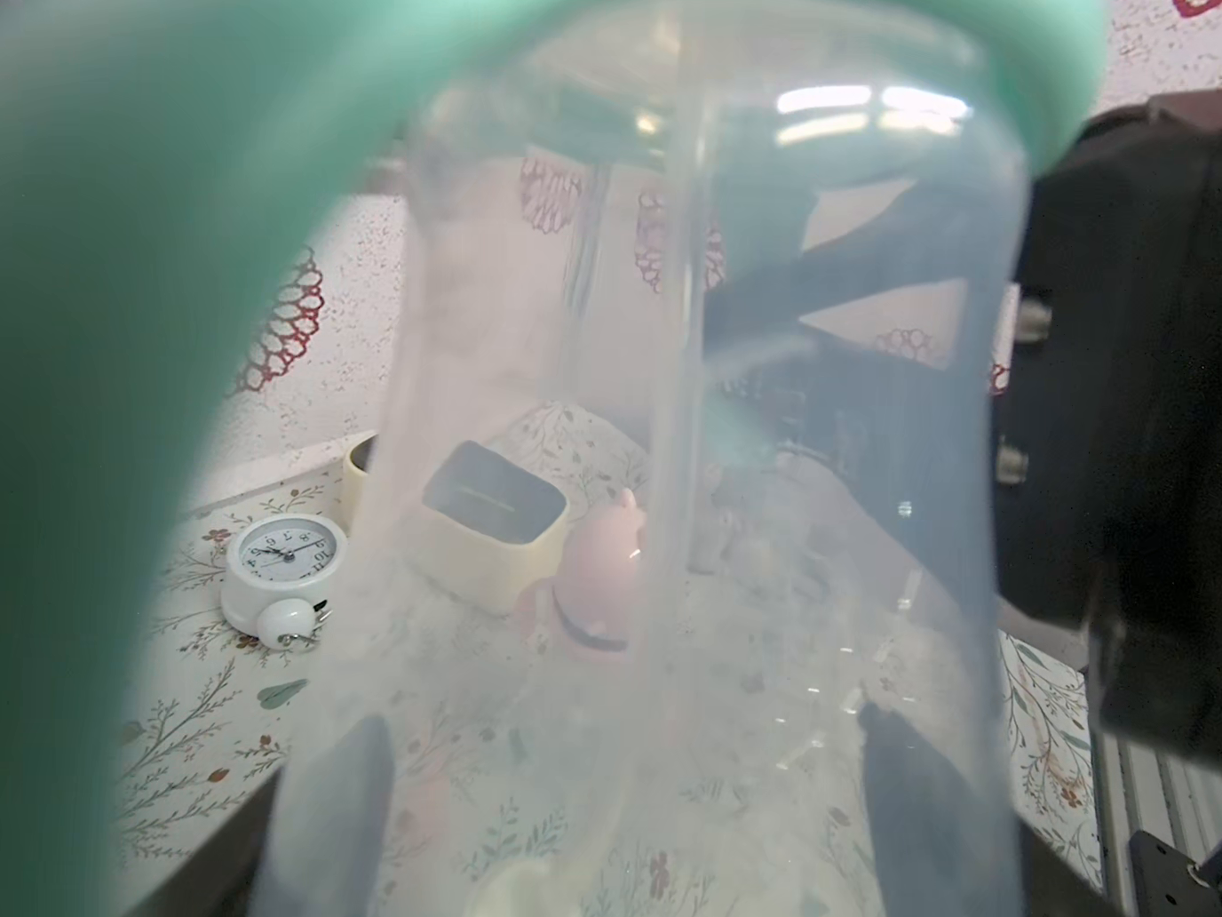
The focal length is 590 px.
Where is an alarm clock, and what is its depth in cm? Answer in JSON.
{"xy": [282, 552], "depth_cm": 45.2}
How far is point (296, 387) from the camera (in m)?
0.61
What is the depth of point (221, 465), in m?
0.57
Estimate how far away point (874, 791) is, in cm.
9.7
